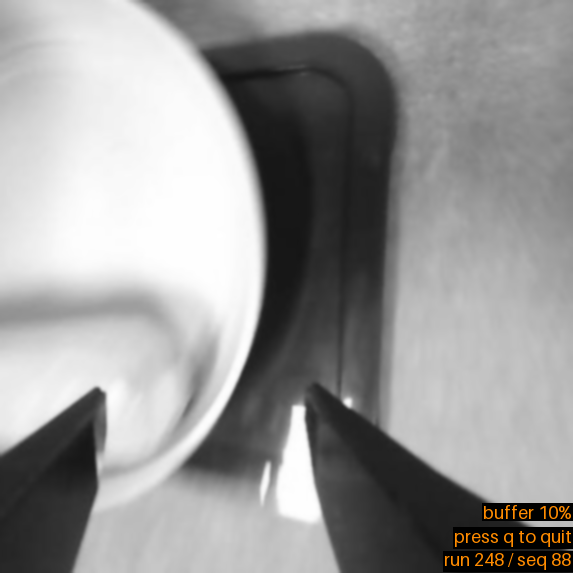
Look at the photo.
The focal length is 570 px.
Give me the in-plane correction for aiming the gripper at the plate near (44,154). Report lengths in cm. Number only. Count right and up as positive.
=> (-6.9, 2.8)
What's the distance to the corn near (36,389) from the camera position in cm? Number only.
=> 19.8
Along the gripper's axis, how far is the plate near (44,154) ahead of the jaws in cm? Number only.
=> 14.0
